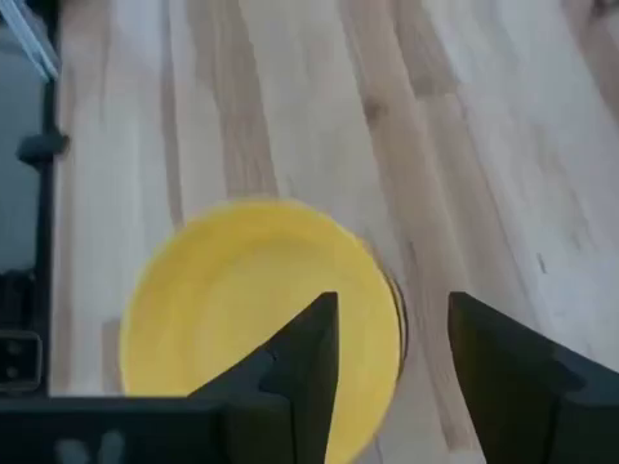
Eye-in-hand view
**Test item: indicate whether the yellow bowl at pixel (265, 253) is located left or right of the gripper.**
left

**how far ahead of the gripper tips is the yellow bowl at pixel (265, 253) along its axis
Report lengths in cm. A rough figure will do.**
11

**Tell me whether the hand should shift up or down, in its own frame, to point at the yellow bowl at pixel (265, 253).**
down

